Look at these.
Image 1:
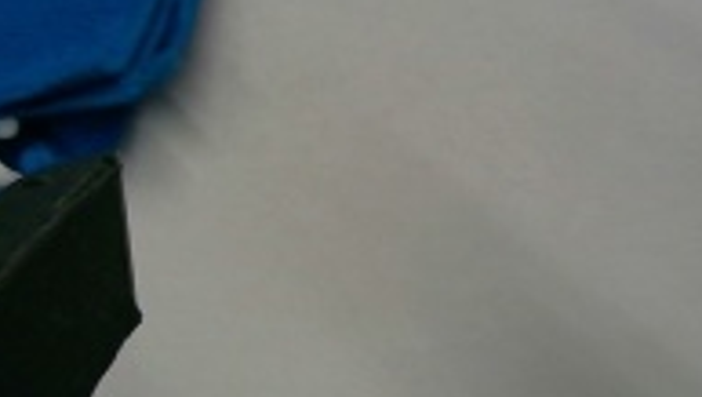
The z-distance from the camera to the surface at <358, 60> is 20.7 cm.
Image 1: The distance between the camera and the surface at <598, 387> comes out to 15.2 cm.
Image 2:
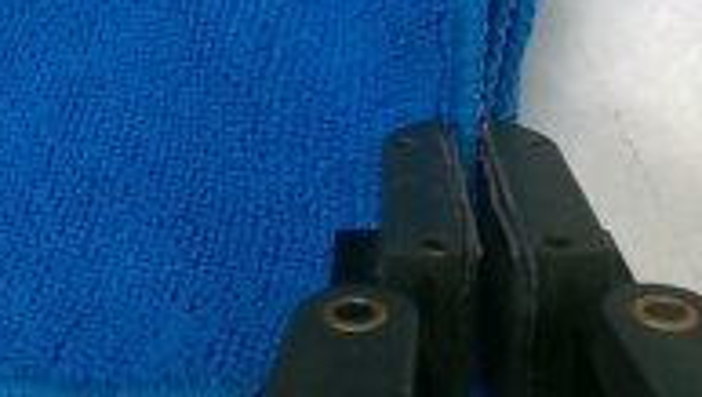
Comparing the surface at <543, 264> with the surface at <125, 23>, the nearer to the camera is the surface at <543, 264>.
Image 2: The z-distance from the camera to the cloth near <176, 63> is 13.5 cm.
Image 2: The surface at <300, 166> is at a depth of 11.4 cm.
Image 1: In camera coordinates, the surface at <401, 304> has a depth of 16.9 cm.
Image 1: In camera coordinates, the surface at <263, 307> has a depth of 17.6 cm.
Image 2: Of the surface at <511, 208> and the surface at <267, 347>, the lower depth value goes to the surface at <511, 208>.
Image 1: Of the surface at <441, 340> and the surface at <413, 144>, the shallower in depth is the surface at <441, 340>.
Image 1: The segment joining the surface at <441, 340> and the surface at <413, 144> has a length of 5.0 cm.
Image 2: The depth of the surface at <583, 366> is 7.3 cm.
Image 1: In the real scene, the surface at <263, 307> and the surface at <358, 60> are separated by 7.1 cm, point to point.
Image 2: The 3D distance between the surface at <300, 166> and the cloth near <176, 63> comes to 3.6 cm.
